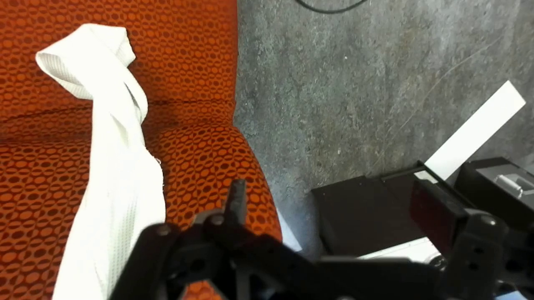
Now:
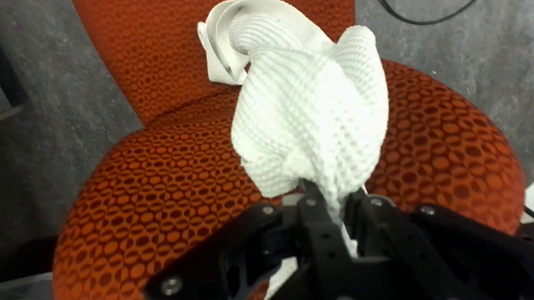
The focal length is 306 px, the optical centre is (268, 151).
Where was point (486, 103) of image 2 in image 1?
[394, 82]
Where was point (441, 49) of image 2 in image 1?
[350, 36]
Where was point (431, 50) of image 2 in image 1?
[341, 37]
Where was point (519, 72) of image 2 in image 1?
[422, 53]
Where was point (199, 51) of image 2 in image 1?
hidden
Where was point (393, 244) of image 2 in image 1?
on the gripper
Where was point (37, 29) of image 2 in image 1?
out of view
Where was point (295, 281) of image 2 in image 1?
on the gripper
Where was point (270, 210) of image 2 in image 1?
on the gripper
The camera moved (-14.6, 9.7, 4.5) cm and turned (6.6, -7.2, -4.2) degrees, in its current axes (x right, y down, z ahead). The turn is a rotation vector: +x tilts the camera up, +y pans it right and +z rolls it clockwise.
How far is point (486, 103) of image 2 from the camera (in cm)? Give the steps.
Match in image 1: (394, 82)
Lens distortion: small
Corrected for the turn = (394, 82) rotated by (-6.6, 7.2, 4.2) degrees = (443, 126)
Shift in x = 443 − 486 = -43 px
Pixels from centre = 443 − 268 = 175 px
Depth = (focal length × move right − pixels from centre × move ahead) ÷ shift = (306 × (-14.6) − 175 × 4.5) ÷ (-43) = (-4467.6 − 787.5) ÷ (-43) = -5255.1 ÷ (-43) = 122.2 cm
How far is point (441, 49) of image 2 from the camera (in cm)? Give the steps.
Match in image 1: (350, 36)
Lens distortion: small
Corrected for the turn = (350, 36) rotated by (-6.6, 7.2, 4.2) degrees = (396, 78)
Shift in x = 396 − 441 = -45 px
Pixels from centre = 396 − 268 = 128 px
Depth = (focal length × move right − pixels from centre × move ahead) ÷ shift = (306 × (-14.6) − 128 × 4.5) ÷ (-45) = (-4467.6 − 576) ÷ (-45) = -5043.6 ÷ (-45) = 112.1 cm
